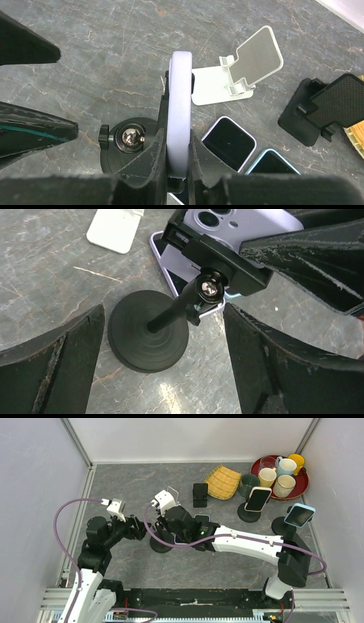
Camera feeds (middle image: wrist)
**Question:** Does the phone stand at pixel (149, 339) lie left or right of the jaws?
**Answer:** left

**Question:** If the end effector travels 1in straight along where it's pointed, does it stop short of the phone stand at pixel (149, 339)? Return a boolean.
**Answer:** True

